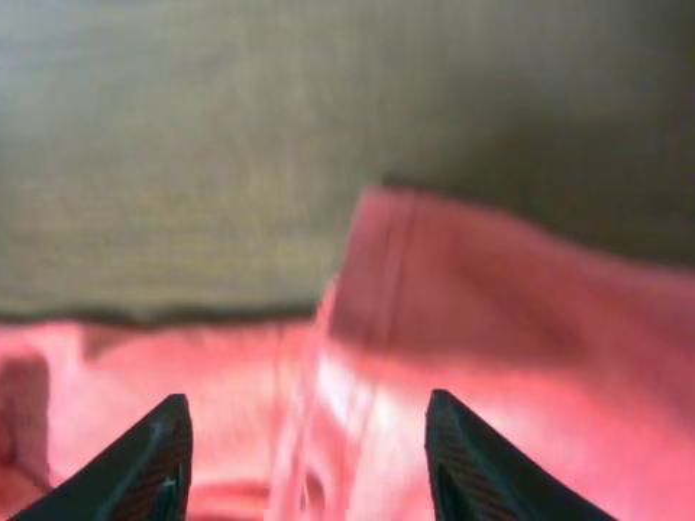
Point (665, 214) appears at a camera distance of 14.5 cm.
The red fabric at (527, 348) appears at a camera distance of 14.5 cm.
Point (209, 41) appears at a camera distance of 20.7 cm.
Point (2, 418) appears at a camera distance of 20.0 cm.
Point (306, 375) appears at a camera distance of 16.4 cm.
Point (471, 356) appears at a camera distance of 14.7 cm.
